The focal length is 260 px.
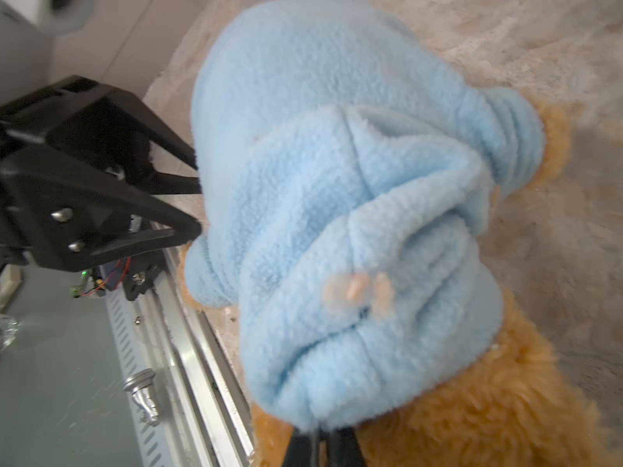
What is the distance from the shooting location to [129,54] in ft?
1.743

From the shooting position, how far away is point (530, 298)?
0.157 metres

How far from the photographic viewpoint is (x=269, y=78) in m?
0.092

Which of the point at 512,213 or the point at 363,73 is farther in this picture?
the point at 512,213

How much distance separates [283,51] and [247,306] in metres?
0.080

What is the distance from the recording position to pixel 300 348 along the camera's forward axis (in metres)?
0.066

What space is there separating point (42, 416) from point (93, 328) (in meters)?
0.151

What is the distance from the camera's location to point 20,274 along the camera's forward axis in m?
0.552

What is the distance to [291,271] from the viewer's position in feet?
0.222

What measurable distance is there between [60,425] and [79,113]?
428 millimetres

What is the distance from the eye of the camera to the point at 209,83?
0.108 m

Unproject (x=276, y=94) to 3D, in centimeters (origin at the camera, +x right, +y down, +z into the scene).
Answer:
(-1.1, -4.2, 8.9)

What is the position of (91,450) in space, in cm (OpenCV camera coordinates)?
(-26.6, 24.5, 30.6)

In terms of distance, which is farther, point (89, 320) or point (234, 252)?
point (89, 320)

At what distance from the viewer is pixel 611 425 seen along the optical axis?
0.411 feet

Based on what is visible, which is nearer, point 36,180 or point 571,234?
point 36,180

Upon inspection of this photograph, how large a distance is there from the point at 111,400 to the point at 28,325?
0.324 meters

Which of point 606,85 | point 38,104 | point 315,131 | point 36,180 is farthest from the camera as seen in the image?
point 606,85

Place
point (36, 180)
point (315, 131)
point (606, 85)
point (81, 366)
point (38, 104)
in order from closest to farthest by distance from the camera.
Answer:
point (315, 131) → point (36, 180) → point (38, 104) → point (606, 85) → point (81, 366)

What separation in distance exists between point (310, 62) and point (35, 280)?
701mm

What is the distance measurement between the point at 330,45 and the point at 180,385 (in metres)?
0.309

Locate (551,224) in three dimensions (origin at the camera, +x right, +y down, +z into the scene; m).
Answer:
(0.151, -0.005, 0.163)

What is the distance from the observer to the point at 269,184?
0.251 ft
